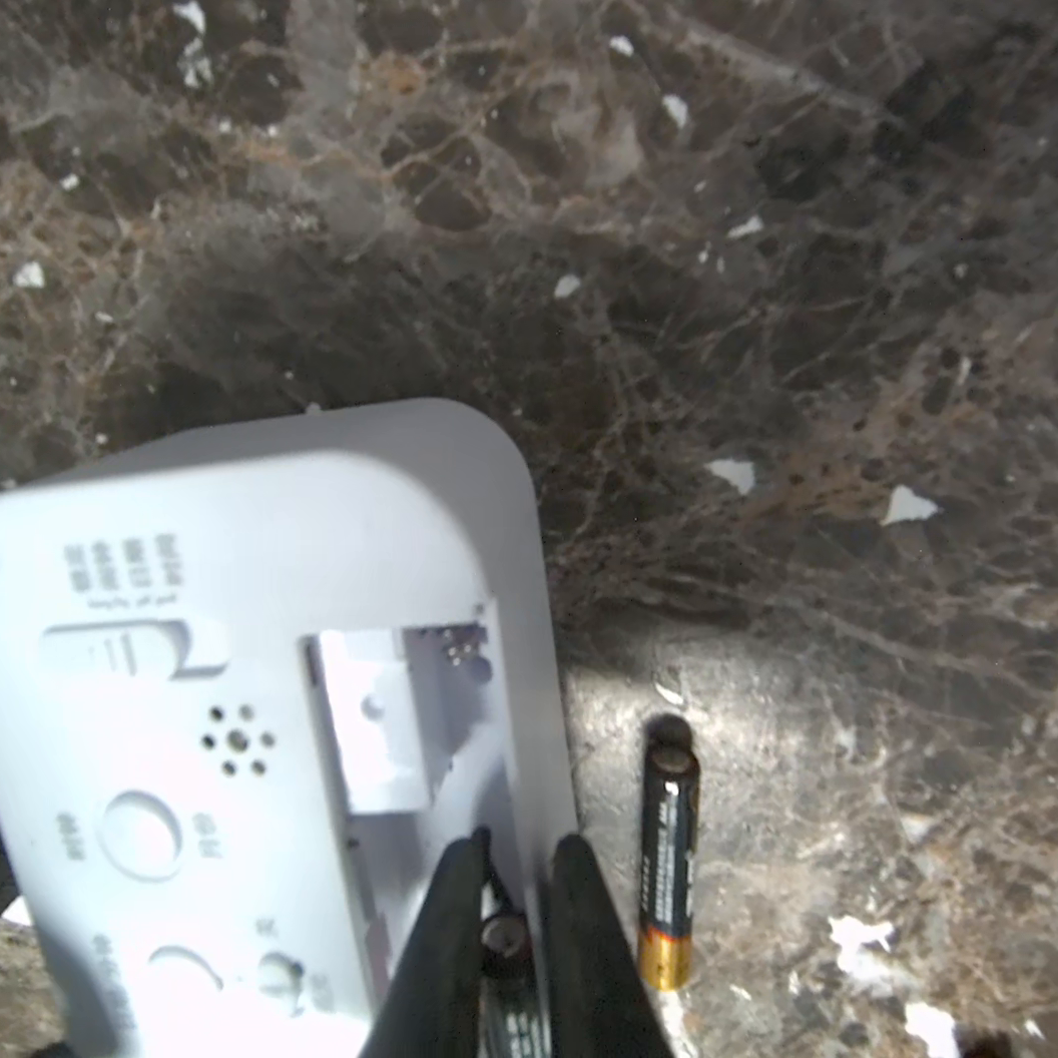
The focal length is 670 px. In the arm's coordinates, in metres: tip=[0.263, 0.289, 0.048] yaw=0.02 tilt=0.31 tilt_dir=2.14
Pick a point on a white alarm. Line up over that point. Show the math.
White alarm: at (249, 629)
Where the gripper would land: (515, 858)
Offset right in the picture ≈ -0.031 m
Offset up in the picture ≈ 0.034 m
Picture right, in the arm's axes = (cos(yaw), sin(yaw)) = (cos(0.02), sin(0.02)) = (1.000, 0.020)
Picture up, in the arm's axes = (-sin(yaw), cos(yaw)) = (-0.020, 1.000)
Move = offset right * picture right + offset up * picture up = -0.031 * (1.000, 0.020) + 0.034 * (-0.020, 1.000) = (-0.032, 0.033) m
Goal = tip + move = (0.263, 0.289) + (-0.032, 0.033) = (0.231, 0.322) m
Length of the move = sqrt((-0.032)^2 + 0.033^2) = 0.046 m
Lined up to begin with (within 0.02 m)? 0.046 >= 0.02, so no
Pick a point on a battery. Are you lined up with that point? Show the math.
Battery: at (670, 797)
Where the gripper would land: (515, 858)
Offset right in the picture ≈ 0.024 m
Offset up in the picture ≈ -0.007 m (measured in the arm's xy plane; from this camera angle, the point appears above the landing spot)
Picture right, in the arm's axes = (cos(yaw), sin(yaw)) = (cos(0.02), sin(0.02)) = (1.000, 0.020)
Picture up, in the arm's axes = (-sin(yaw), cos(yaw)) = (-0.020, 1.000)
Move = offset right * picture right + offset up * picture up = 0.024 * (1.000, 0.020) + (-0.007) * (-0.020, 1.000) = (0.024, -0.007) m
Goal = tip + move = (0.263, 0.289) + (0.024, -0.007) = (0.287, 0.282) m
Length of the move = sqrt(0.024^2 + (-0.007)^2) = 0.025 m
Lined up (within 0.02 m)? 0.025 >= 0.02, so no
